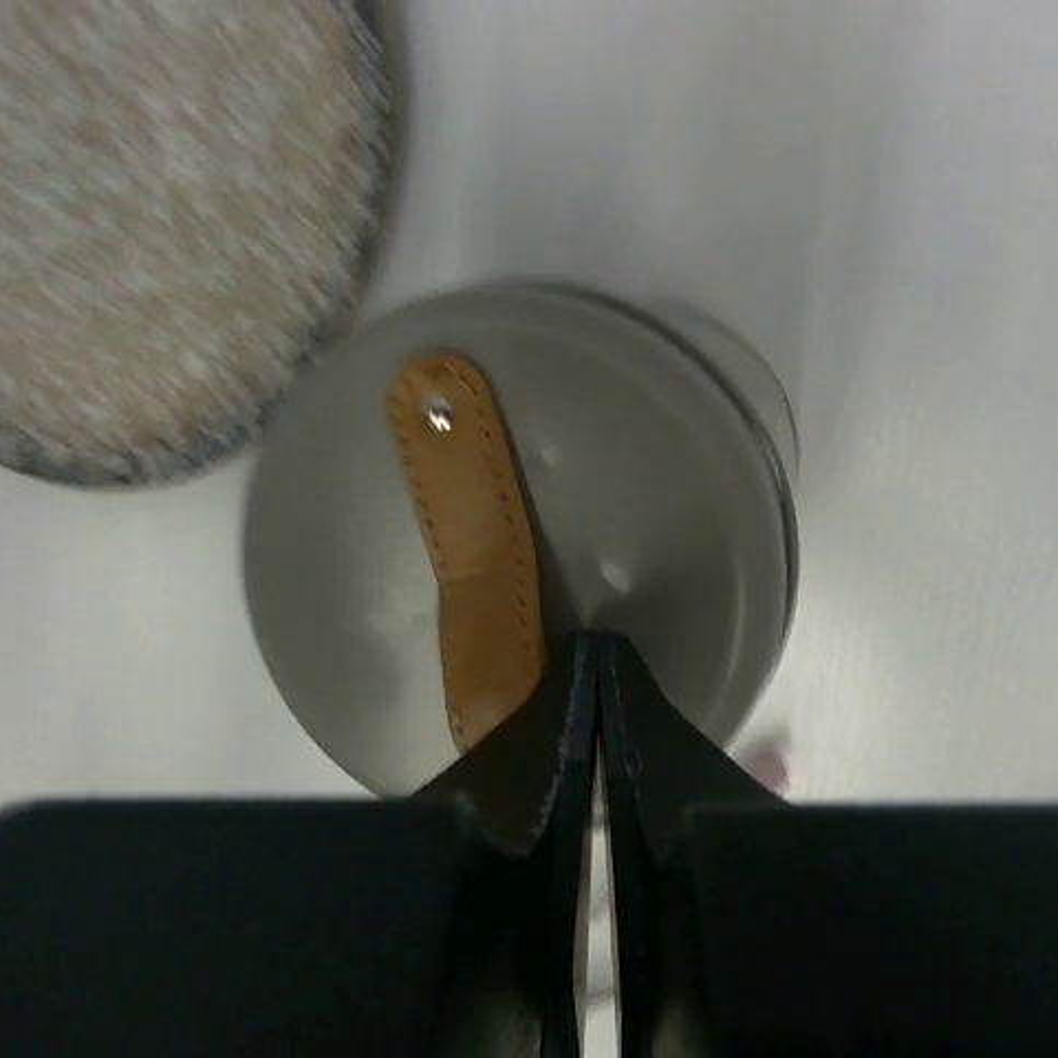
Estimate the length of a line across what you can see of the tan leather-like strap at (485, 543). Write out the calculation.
Physical size: about 1.9 cm
Edge pixels: (430, 555), (529, 535)
Apparent size = sqrt((529 - 430)^2 + (555 - 535)^2) = 101 px
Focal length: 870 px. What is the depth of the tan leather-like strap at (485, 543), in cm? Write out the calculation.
Depth = focal length * physical size / apparent size = 870 * 1.9 / 101 = 16.4 cm
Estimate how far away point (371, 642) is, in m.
0.164
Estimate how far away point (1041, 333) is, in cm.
27.0
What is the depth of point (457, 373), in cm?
14.6
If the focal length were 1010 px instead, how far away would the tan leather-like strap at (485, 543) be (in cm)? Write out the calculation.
Depth = focal length * physical size / apparent size = 1010 * 1.9 / 101 = 19.0 cm
